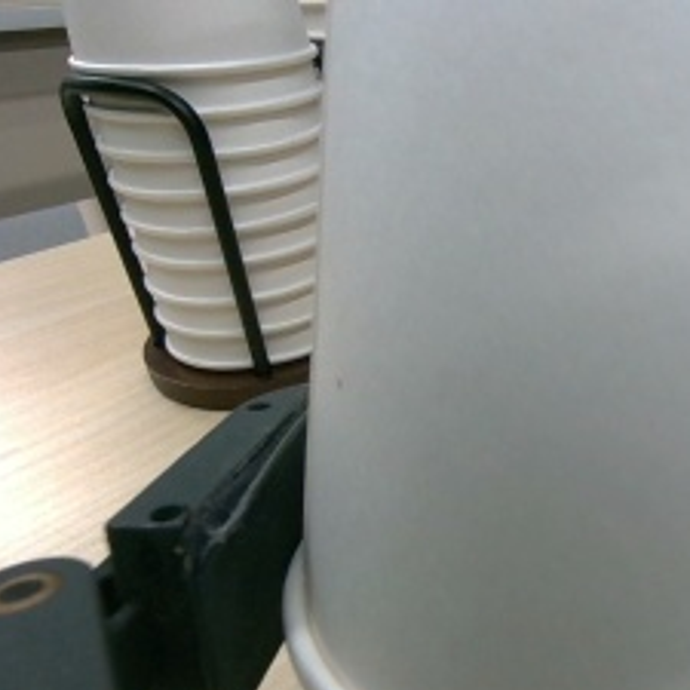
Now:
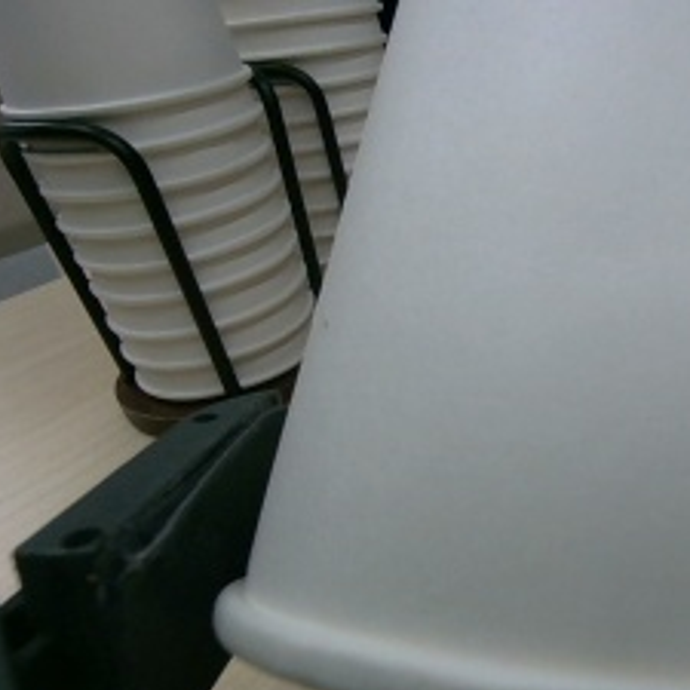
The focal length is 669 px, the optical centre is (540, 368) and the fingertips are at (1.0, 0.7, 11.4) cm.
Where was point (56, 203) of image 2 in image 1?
[110, 160]
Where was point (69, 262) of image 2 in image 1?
[115, 219]
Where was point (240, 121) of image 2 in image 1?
[301, 97]
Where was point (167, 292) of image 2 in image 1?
[209, 260]
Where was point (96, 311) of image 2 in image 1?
[135, 271]
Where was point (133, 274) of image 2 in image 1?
[178, 238]
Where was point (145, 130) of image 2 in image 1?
[209, 96]
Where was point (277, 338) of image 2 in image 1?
[310, 318]
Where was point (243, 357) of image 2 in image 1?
[276, 332]
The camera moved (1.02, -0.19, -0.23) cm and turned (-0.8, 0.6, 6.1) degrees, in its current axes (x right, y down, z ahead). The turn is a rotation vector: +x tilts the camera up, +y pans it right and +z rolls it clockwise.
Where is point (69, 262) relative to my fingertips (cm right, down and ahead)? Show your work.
Same point in image 1: (115, 219)
Lens distortion: small, but the point shifts too little to triangulate reliably
Estimated depth ≈ 26.6 cm
Right of the camera ≈ -19.0 cm
Down from the camera ≈ -4.3 cm
From the fingertips = (right, down, depth) - fingertips = (-19.0, -4.3, 26.6) - (1.0, 0.7, 11.4) = (-20.0, -5.0, 15.2) cm
Is that point where the fingertips would close? no
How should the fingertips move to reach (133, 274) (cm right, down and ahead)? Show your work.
Same point in image 1: (178, 238)
Lens distortion: small
Without the rotation = (178, 238) rotated by (0.8, -0.6, -6.1) degrees = (156, 267)
Parallax in x = 156 - 133 = 23 px
Pixels from centre = 156 - 540 = -384 px
Depth = (focal length × move right - pixels from centre × move ahead) / parallax = (669 × 1.02 - (-384) × (-0.23)) / 23 = (682.38 - 88.32) / 23 = 594.06 / 23 = 25.8 cm
Right of the camera ≈ -15.9 cm
Down from the camera ≈ -3.7 cm
From the fingertips = (right, down, depth) - fingertips = (-15.9, -3.7, 25.8) - (1.0, 0.7, 11.4) = (-16.9, -4.4, 14.4) cm
Is that point where the fingertips would close? no
